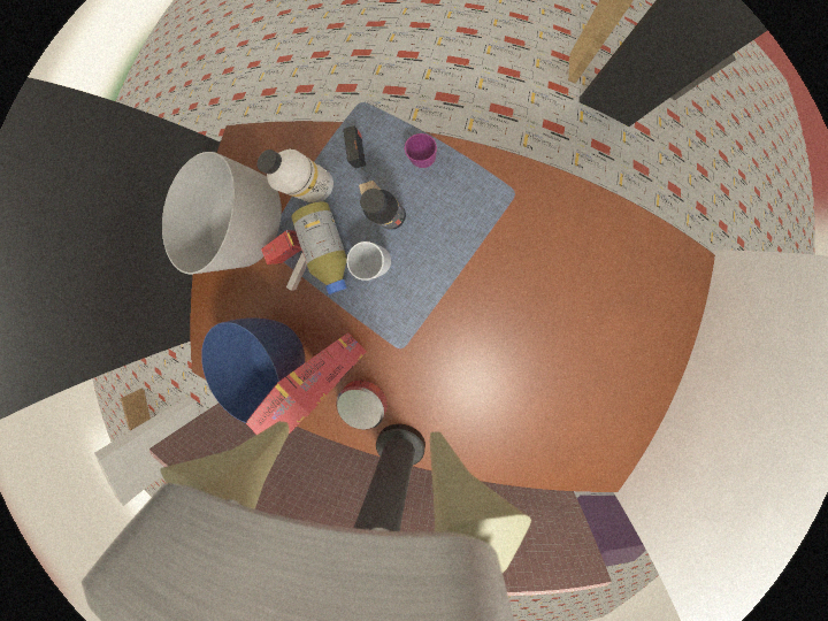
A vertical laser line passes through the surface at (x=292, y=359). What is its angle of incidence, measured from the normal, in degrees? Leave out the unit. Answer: 81
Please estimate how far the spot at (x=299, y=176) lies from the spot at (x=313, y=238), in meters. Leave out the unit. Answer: 0.092
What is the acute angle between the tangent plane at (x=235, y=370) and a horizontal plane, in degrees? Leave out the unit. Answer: 78
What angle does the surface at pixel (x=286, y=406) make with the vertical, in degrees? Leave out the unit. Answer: 90
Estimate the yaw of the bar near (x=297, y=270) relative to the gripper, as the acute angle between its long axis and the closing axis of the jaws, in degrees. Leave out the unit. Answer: 60
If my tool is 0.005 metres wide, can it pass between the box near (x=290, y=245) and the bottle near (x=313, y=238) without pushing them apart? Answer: yes
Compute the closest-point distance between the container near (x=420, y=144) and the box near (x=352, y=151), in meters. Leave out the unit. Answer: 0.069
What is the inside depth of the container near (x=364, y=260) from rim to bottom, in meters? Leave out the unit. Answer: 0.057
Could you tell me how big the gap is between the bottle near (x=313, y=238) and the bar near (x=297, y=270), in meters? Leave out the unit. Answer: 0.009
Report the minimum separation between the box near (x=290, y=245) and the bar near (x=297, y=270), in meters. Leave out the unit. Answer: 0.009
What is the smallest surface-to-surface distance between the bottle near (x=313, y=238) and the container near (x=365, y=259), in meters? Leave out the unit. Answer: 0.013
